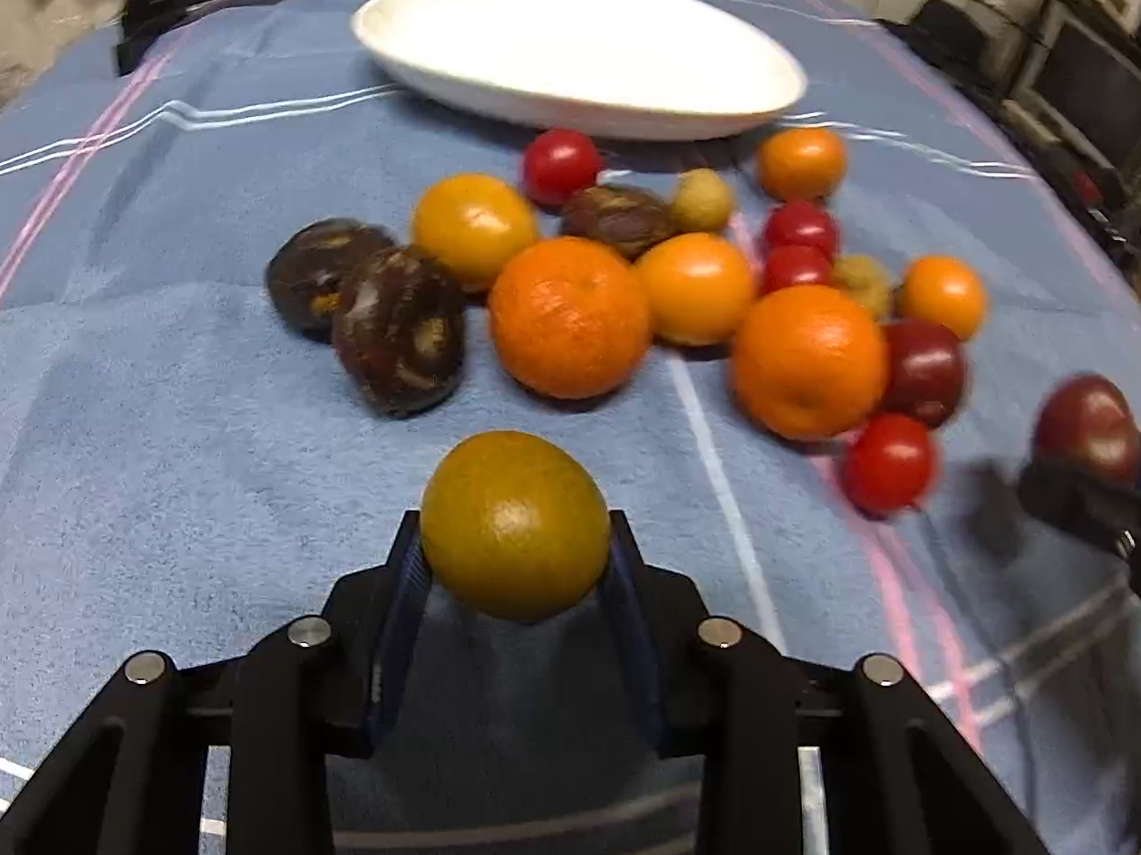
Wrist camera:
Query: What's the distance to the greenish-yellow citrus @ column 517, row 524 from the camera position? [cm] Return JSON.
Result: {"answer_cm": 9.7}
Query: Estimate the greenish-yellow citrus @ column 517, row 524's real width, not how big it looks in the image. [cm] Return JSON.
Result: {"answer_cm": 3.8}
